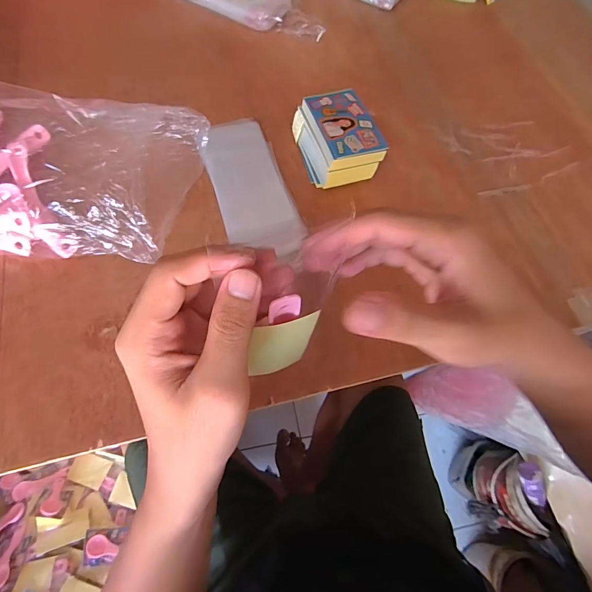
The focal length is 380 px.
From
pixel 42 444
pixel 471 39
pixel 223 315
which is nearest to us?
pixel 223 315

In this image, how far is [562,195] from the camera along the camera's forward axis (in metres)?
0.457

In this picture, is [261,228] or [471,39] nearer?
[261,228]

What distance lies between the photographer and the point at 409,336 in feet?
0.590

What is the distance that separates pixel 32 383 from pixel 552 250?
0.523m

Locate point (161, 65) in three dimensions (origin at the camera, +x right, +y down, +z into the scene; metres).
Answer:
(-0.187, -0.318, 0.490)

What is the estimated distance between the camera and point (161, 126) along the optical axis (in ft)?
1.332

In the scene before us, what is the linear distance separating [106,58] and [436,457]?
1.327 meters

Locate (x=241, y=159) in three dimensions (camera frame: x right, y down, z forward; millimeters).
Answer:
(-64, -159, 423)

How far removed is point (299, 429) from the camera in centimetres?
122.5

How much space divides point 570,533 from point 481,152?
0.918 meters

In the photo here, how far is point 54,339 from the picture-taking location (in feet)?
1.059

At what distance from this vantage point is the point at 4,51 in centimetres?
44.7

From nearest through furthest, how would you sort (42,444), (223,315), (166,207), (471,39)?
(223,315) < (42,444) < (166,207) < (471,39)

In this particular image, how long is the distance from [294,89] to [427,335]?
0.427 m

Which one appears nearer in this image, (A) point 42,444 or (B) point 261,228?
(A) point 42,444

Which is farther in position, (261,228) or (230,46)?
(230,46)

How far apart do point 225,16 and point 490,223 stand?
474mm

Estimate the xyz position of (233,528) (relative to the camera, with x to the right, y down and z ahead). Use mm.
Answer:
(-79, 280, 475)

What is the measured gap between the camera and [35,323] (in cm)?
32.5

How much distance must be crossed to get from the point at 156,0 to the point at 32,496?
99.9 cm

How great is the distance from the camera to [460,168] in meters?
0.457

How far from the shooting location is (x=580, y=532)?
0.906 metres
